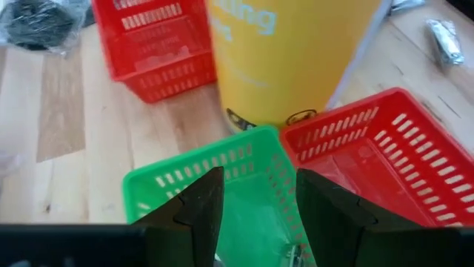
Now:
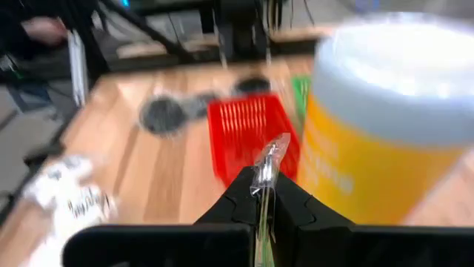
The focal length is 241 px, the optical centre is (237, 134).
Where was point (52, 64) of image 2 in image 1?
out of view
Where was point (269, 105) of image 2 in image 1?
out of view
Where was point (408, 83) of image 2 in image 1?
out of view
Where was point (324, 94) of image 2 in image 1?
out of view
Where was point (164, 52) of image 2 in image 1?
out of view
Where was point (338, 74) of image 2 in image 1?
out of view
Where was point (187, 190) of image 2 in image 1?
[92, 108]
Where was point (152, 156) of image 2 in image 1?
[35, 78]
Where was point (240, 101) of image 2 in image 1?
out of view
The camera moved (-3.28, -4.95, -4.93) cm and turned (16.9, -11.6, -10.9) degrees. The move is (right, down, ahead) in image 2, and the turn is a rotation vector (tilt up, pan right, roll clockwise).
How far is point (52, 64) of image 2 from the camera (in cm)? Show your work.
In image 1: out of view, so can't triangulate
Estimated depth: about 60.9 cm
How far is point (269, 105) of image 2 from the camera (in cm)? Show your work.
In image 1: out of view, so can't triangulate
Estimated depth: about 39.7 cm
